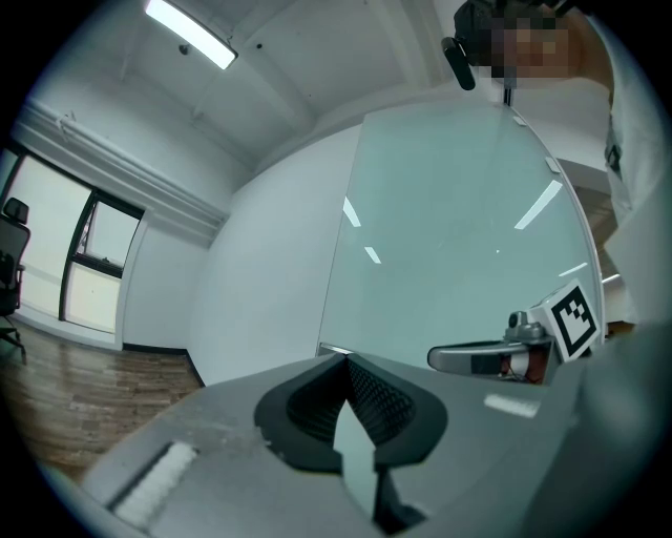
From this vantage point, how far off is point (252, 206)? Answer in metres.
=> approx. 1.296 m
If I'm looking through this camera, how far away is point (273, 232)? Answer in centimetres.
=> approx. 92.9 cm
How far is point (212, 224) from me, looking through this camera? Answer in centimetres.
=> approx. 178.6 cm
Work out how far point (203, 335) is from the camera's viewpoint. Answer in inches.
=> approx. 48.6 in
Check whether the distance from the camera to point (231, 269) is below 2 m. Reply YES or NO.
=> YES
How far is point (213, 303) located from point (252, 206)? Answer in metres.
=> approx. 0.959 m
